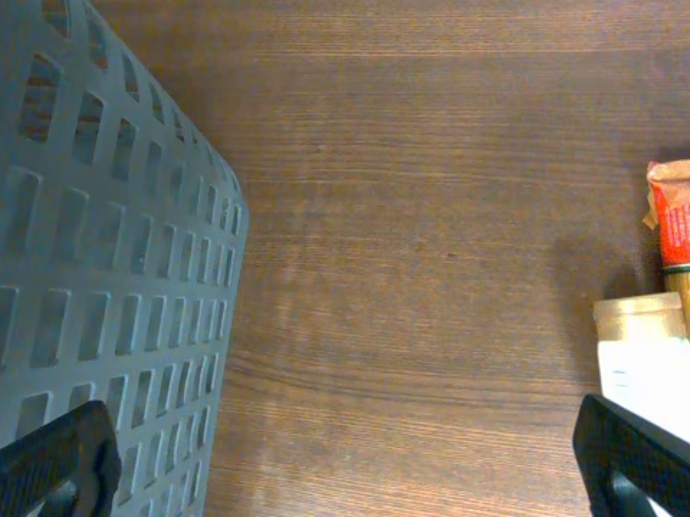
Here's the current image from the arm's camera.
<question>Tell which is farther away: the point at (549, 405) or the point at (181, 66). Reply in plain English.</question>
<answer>Of the pair the point at (549, 405) and the point at (181, 66), the one farther out is the point at (181, 66).</answer>
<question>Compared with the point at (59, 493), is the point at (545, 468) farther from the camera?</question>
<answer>Yes.</answer>
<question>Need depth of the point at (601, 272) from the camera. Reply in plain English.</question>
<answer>From the viewpoint of this photo, the point at (601, 272) is 32.7 centimetres away.</answer>
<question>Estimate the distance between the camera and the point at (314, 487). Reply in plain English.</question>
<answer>The distance from the camera to the point at (314, 487) is 34.7 centimetres.</answer>
